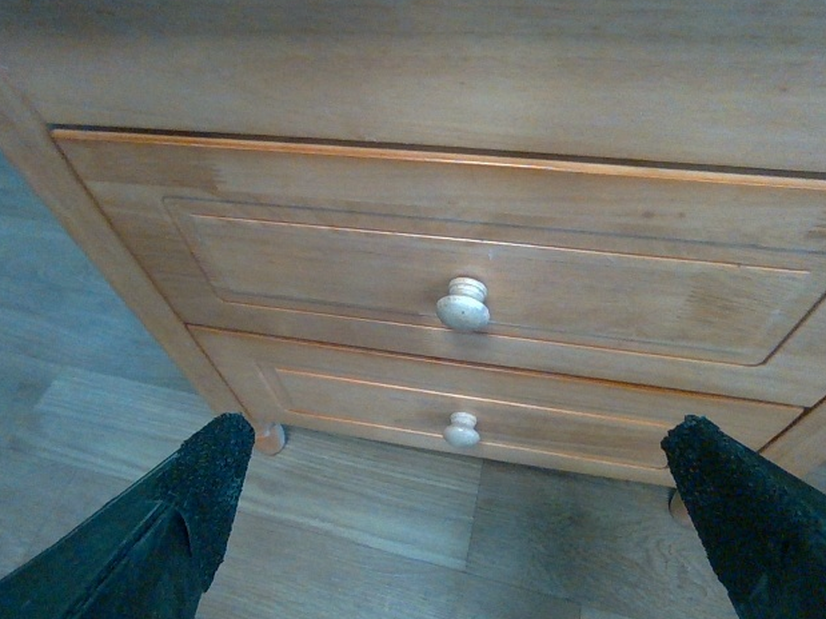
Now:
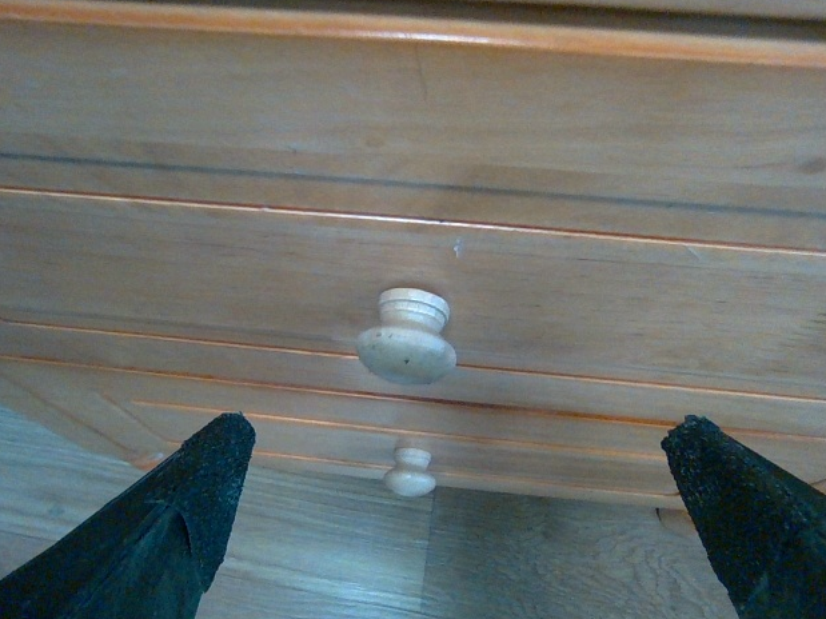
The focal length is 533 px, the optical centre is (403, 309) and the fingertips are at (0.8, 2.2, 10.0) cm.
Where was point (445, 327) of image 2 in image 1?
[484, 300]
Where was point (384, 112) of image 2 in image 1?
[457, 190]
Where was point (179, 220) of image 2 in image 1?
[351, 238]
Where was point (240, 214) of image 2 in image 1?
[383, 235]
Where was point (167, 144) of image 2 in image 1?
[357, 202]
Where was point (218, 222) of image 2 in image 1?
[370, 239]
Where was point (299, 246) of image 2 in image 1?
[409, 253]
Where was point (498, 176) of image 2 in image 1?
[508, 218]
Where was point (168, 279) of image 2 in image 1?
[333, 272]
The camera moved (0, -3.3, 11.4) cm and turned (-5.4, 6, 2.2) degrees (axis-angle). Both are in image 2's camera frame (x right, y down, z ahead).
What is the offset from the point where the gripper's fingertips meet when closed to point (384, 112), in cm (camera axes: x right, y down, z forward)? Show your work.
Match in image 1: (457, 190)
Lens distortion: small
With the camera's turn undone = (457, 190) rotated by (5.4, -6, -2.2) degrees = (396, 136)
Disparity in y = 136 − 112 = 24 px
Pixels from centre = 136 − 309 = -173 px
Depth = (focal length × move down − pixels from centre × move ahead) / disparity = (533 × (-3.3) − (-173) × 11.4) / 24 = (-1758.9 − (-1972.2)) / 24 = 213.3 / 24 = 8.9 cm
Right of the camera = (x − centre x) × depth / focal length = (384 − 403) × 8.9 / 533 = -0.3 cm
Down from the camera = (y − centre y) × depth / focal length = (112 − 309) × 8.9 / 533 = -3.3 cm
From the fingertips = (right, down, depth) − fingertips = (-0.3, -3.3, 8.9) − (0.8, 2.2, 10.0) = (-1.1, -5.5, -1.1) cm
Between the fingers? no
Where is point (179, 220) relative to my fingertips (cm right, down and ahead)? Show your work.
Match in image 1: (351, 238)
Lens distortion: small
With the camera's turn undone = (351, 238) rotated by (5.4, -6, -2.2) degrees = (289, 188)
Disparity in x = 289 − 179 = 110 px
Pixels from centre = 289 − 403 = -114 px
Depth = (focal length × move right − pixels from centre × move ahead) / disparity = (533 × 0 − (-114) × 11.4) / 110 = (0 − (-1299.6)) / 110 = 1299.6 / 110 = 11.8 cm
Right of the camera = (x − centre x) × depth / focal length = (179 − 403) × 11.8 / 533 = -5.0 cm
Down from the camera = (y − centre y) × depth / focal length = (220 − 309) × 11.8 / 533 = -2.0 cm
From the fingertips = (right, down, depth) − fingertips = (-5.0, -2.0, 11.8) − (0.8, 2.2, 10.0) = (-5.8, -4.2, 1.8) cm
Between the fingers? no
